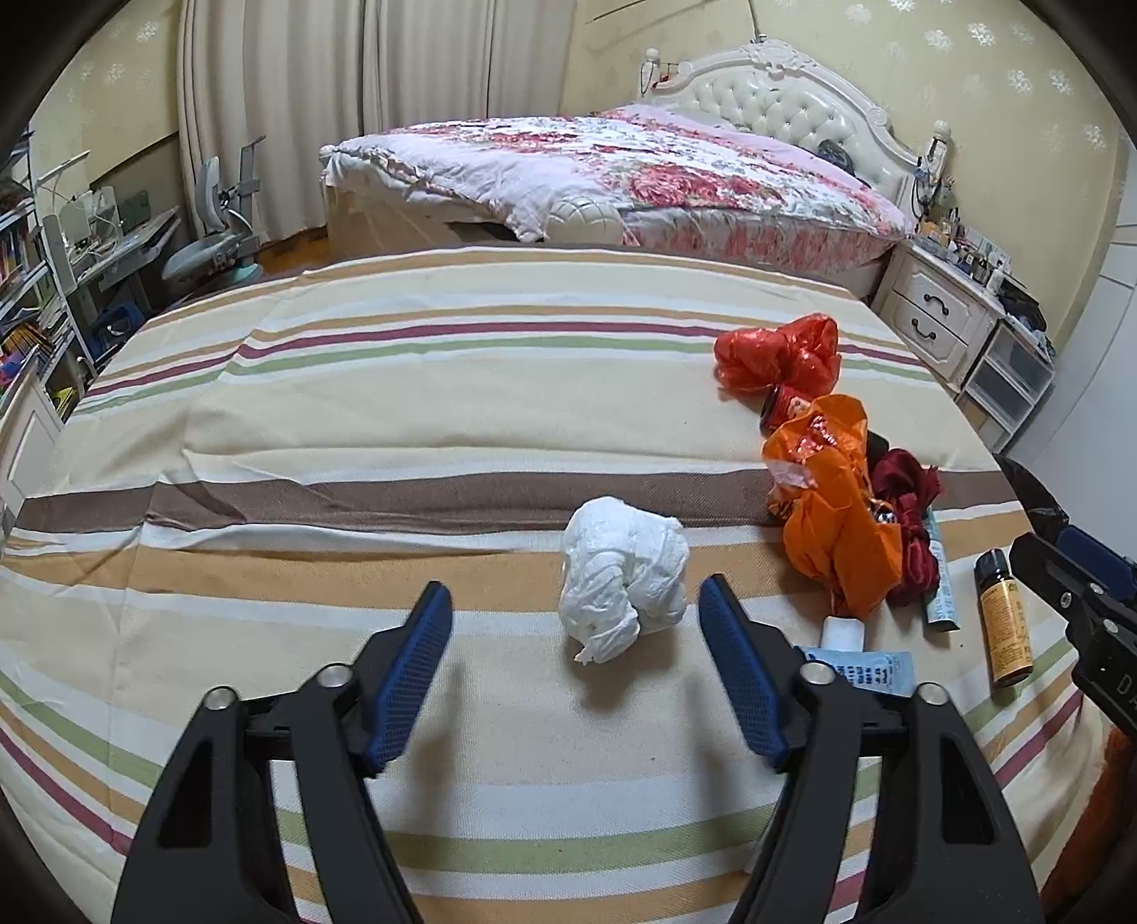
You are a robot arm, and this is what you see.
Since the table cloth at (x=355, y=455) won't move, the white crumpled tissue must go to the left in the image to meet it.
Pushing the white crumpled tissue to the table cloth at (x=355, y=455) moves it, in depth from the camera, farther
